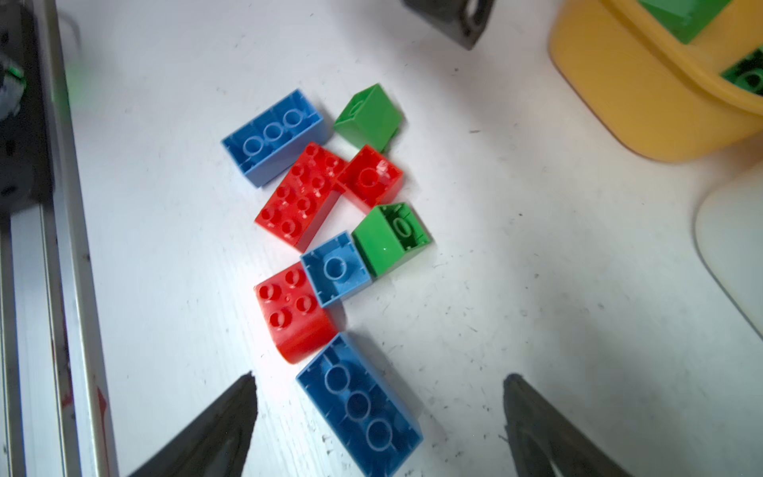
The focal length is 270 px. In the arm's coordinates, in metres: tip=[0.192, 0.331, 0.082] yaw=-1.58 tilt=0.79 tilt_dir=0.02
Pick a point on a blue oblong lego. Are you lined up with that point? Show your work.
Blue oblong lego: pixel (359, 404)
Where the gripper would land if lowered vertically: (382, 362)
Offset right in the image ≈ -0.012 m
Offset up in the image ≈ -0.017 m
Image right, in the arm's axes = (cos(yaw), sin(yaw)) = (cos(-1.58), sin(-1.58)) = (-0.009, -1.000)
Image up, in the arm's axes = (-sin(yaw), cos(yaw)) = (1.000, -0.009)
Move = offset right × image right + offset up × image up = -0.012 × (-0.009, -1.000) + (-0.017) × (1.000, -0.009) = (-0.017, 0.012) m
New position = tip + move = (0.192, 0.331) + (-0.017, 0.012) = (0.175, 0.343) m
Length of the move = √((-0.017)² + 0.012²) = 0.021 m
Lined up (within 0.02 m)? 0.021 ≥ 0.02, so no
